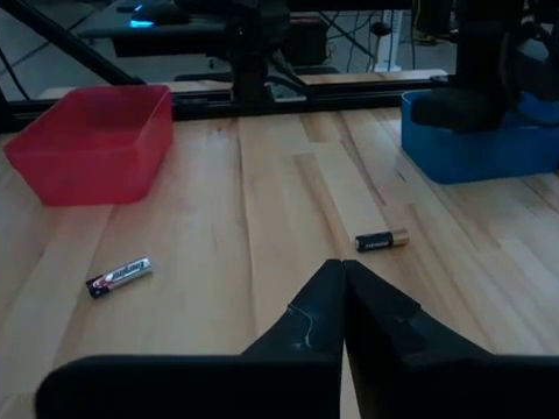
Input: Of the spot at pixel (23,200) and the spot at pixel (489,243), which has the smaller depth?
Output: The spot at pixel (489,243)
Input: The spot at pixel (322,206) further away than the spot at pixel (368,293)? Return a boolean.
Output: True
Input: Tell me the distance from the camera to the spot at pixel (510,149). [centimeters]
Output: Around 40.5 centimetres
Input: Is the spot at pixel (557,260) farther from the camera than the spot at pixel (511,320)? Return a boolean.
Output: True
